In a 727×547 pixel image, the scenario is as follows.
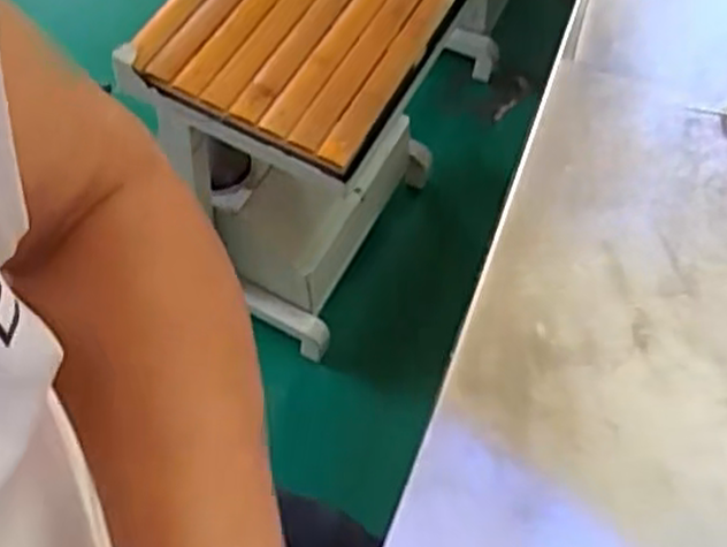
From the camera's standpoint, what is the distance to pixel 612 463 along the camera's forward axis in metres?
0.466

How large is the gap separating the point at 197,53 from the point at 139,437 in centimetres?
66.3

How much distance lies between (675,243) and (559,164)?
0.083m

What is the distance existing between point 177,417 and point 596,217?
31.2 centimetres

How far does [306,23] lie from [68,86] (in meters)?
0.639

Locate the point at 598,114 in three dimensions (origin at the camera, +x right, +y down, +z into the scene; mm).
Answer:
(153, -106, 581)

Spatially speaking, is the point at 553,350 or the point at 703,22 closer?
the point at 553,350

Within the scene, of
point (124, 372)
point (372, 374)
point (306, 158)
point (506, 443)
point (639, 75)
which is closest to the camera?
point (124, 372)

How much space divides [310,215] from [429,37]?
280 mm

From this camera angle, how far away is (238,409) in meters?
0.336

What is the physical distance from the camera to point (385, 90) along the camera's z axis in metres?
0.882

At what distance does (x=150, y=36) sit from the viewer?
91.7 centimetres

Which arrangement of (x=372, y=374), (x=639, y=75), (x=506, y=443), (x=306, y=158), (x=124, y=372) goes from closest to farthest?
(x=124, y=372), (x=506, y=443), (x=639, y=75), (x=306, y=158), (x=372, y=374)

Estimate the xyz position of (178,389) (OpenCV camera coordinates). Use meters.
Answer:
(-0.072, 0.044, 0.336)

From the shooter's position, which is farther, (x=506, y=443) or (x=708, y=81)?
(x=708, y=81)

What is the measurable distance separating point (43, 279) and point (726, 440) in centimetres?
35.4

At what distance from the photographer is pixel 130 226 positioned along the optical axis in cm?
35.0

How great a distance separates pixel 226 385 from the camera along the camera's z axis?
337mm

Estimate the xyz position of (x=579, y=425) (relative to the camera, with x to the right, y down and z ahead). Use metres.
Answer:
(0.112, 0.078, 0.475)

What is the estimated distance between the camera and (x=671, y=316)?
0.513 metres

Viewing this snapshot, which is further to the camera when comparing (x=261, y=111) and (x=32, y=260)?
(x=261, y=111)

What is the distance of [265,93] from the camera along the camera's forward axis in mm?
892

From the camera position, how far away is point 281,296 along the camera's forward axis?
4.010 ft
